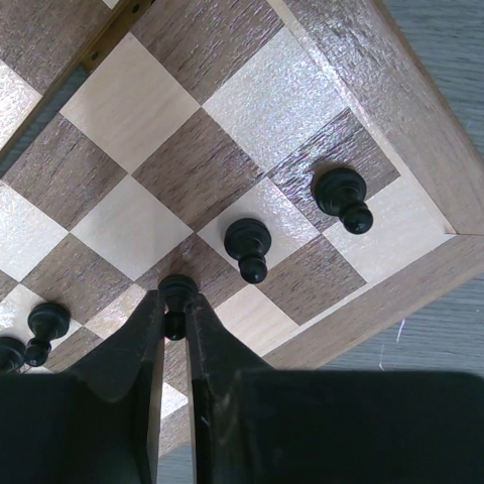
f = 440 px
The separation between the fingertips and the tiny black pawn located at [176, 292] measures 5mm.
